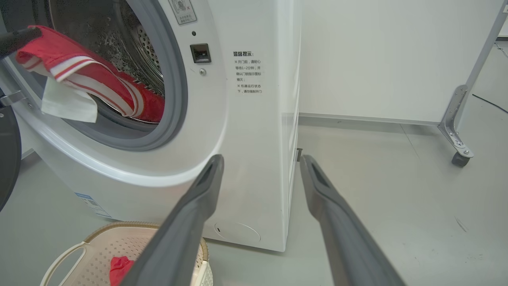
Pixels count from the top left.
**Question:** Work out whether the castor or the white label is the more distant one.
**Answer:** castor

**Question:** Can you estimate how wide the white label actually is? I need it in meters.
**Answer:** 0.042

